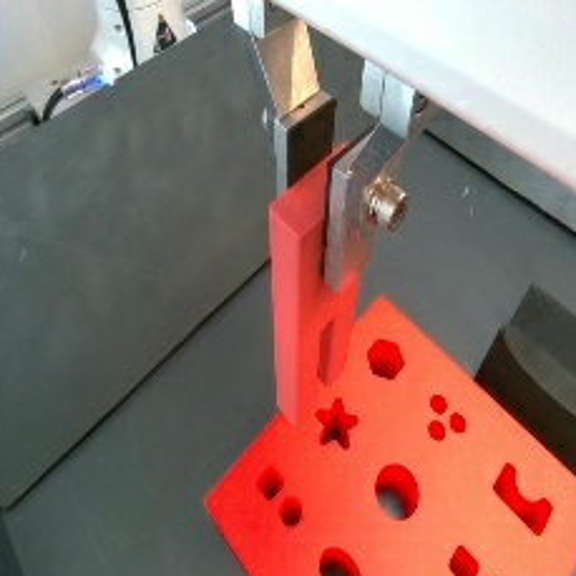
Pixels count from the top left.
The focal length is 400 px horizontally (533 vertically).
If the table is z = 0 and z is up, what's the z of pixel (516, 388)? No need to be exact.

4 centimeters

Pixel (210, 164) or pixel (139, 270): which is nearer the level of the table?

Pixel (139, 270)

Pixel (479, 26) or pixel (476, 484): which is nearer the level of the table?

Pixel (476, 484)

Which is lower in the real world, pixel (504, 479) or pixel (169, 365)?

Pixel (169, 365)

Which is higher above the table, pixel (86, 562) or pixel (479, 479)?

Pixel (479, 479)

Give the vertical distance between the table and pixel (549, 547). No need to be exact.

5 centimeters

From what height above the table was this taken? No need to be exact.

38 centimeters

